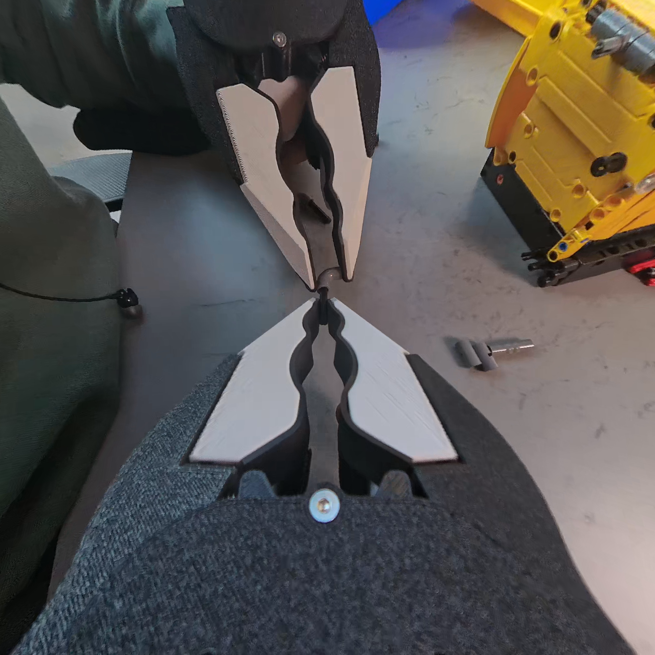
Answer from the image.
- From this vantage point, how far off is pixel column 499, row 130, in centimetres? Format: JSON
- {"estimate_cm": 17}
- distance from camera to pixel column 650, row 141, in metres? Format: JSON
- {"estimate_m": 0.10}
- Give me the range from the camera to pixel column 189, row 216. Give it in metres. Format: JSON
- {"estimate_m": 0.23}
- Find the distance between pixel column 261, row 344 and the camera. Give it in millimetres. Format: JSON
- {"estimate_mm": 100}
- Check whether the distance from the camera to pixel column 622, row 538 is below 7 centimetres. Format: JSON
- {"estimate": false}
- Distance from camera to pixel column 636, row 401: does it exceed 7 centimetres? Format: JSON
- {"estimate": true}
